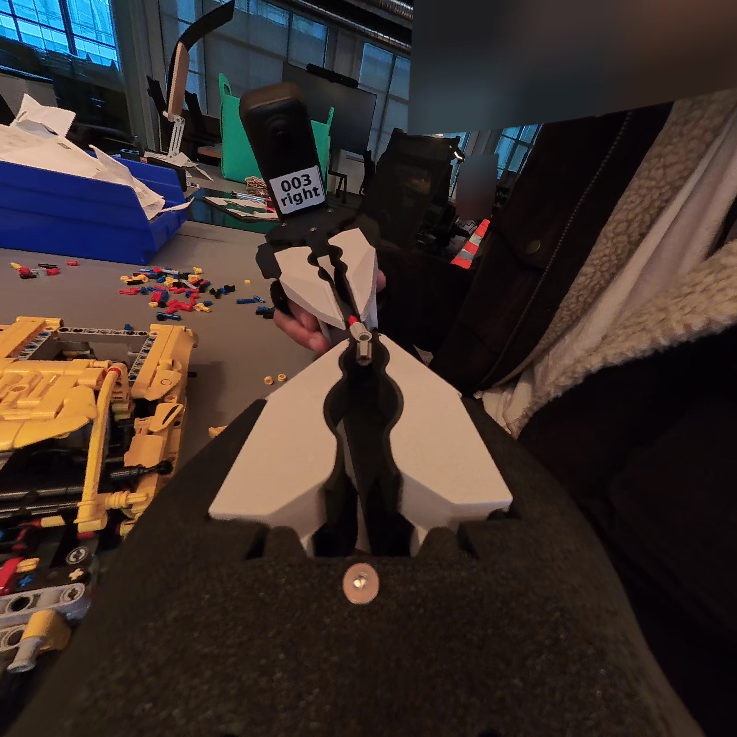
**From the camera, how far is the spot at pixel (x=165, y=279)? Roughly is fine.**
0.42 metres.

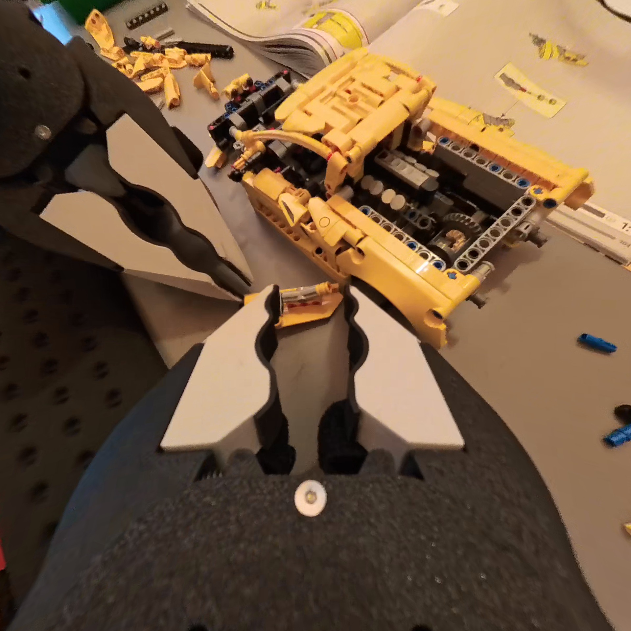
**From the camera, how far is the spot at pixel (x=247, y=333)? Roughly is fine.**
0.10 metres.

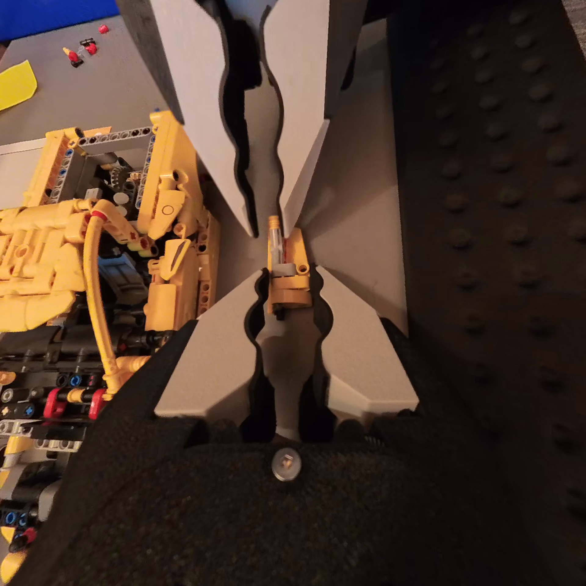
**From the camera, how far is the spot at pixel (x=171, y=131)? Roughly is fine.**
0.15 metres.

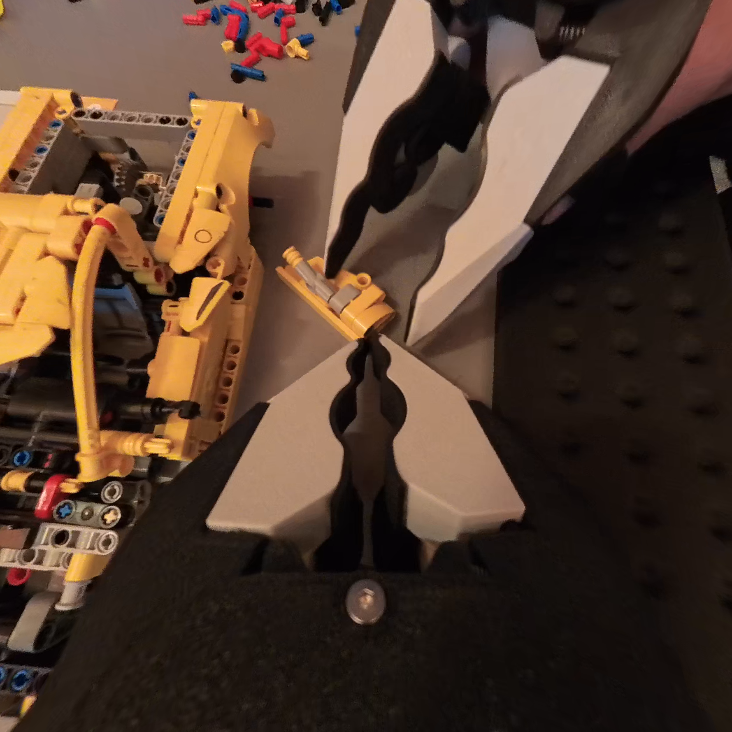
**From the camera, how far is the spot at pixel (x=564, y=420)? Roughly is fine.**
0.13 metres.

